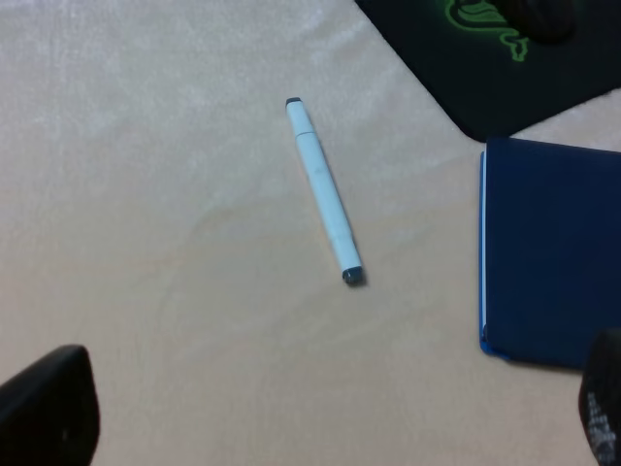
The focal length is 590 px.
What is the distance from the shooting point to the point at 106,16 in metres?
0.501

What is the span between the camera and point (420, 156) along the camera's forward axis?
1.425 ft

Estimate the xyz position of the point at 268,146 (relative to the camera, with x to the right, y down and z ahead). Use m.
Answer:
(-0.030, -0.061, 0.435)

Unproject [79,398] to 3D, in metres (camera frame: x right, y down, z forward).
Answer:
(-0.040, 0.029, 0.103)

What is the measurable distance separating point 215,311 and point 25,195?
15.9 centimetres

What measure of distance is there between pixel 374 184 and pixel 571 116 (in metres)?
0.170

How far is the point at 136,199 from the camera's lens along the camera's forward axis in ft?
1.339

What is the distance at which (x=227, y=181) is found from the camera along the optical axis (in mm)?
418

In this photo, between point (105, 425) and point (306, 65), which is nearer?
point (105, 425)

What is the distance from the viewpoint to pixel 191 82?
1.527 ft

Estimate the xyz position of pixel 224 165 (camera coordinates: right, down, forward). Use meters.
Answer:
(-0.061, -0.046, 0.425)

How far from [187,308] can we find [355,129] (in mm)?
184

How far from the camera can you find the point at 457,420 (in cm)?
33.9

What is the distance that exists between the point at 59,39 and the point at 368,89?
25.4 centimetres

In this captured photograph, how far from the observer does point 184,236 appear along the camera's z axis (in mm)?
394

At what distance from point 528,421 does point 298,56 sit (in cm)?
31.8

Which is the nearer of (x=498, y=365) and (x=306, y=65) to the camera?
(x=498, y=365)

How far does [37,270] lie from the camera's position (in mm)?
379

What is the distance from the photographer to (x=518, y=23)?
19.88 inches

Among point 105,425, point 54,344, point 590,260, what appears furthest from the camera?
point 590,260

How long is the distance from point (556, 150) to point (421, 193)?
0.100m

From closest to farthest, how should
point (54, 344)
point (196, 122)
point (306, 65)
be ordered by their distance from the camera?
point (54, 344)
point (196, 122)
point (306, 65)

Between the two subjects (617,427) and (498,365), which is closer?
(617,427)
